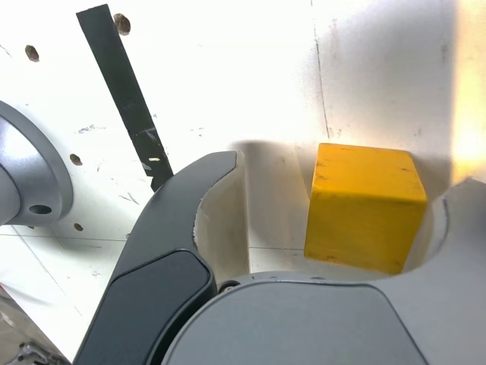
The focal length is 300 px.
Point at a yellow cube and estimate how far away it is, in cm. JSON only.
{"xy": [368, 198], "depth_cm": 10.8}
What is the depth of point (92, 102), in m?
0.170
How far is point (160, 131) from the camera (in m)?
0.167
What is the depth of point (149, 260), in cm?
7.3
